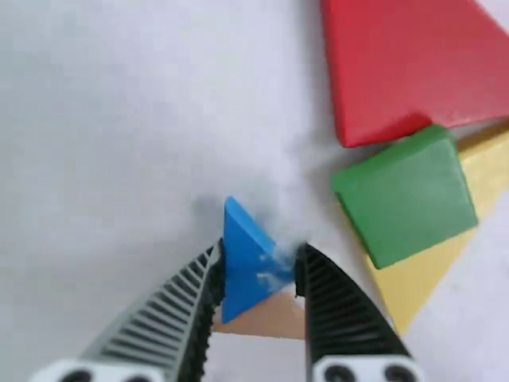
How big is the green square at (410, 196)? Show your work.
True size ≈ 3.5 cm
Opposite edges: (352, 224), (463, 171)
Size in the image = √((463 − 352)² + (224 − 171)²) = 123 px
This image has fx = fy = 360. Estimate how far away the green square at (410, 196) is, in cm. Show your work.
Distance from the camera = focal length × true size ÷ size in the image = 360 × 3.5 ÷ 123 = 10.2 cm
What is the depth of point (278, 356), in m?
0.165
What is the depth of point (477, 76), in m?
0.101
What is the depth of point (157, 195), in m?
0.123
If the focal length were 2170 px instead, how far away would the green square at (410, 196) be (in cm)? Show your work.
Distance from the camera = focal length × true size ÷ size in the image = 2170 × 3.5 ÷ 123 = 61.7 cm
